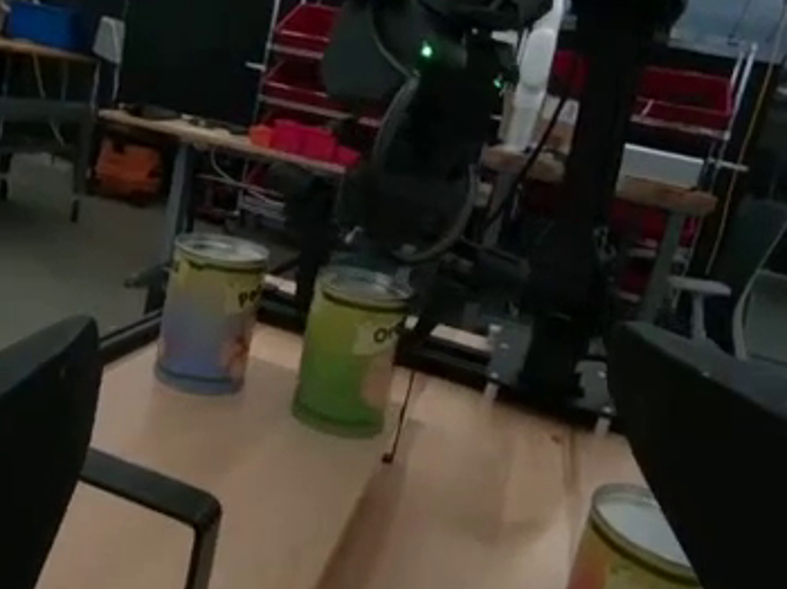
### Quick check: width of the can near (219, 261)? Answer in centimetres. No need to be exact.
6 centimetres

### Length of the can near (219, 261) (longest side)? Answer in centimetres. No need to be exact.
11 centimetres

